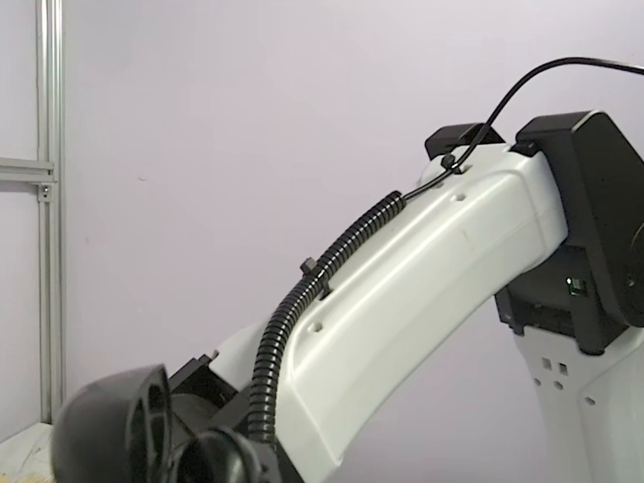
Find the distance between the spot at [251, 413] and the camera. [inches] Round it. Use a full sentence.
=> From where the picture was taken, the spot at [251, 413] is about 8 in away.
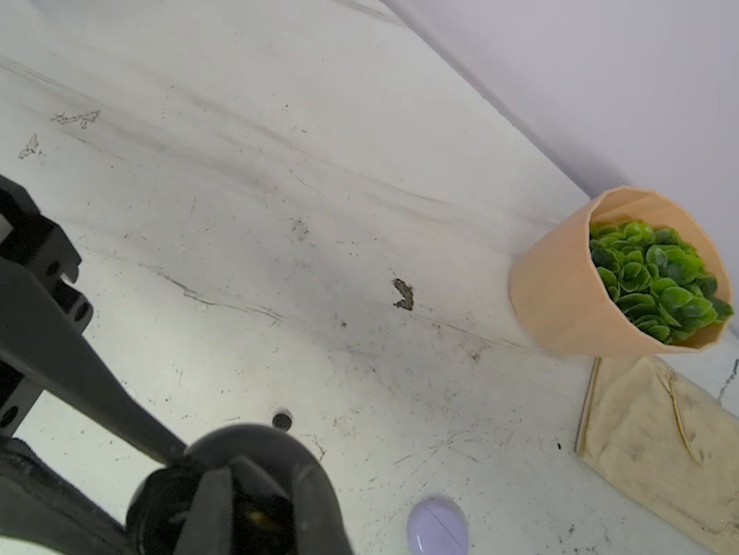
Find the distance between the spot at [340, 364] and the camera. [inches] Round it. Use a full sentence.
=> From where the picture was taken, the spot at [340, 364] is about 18 in away.
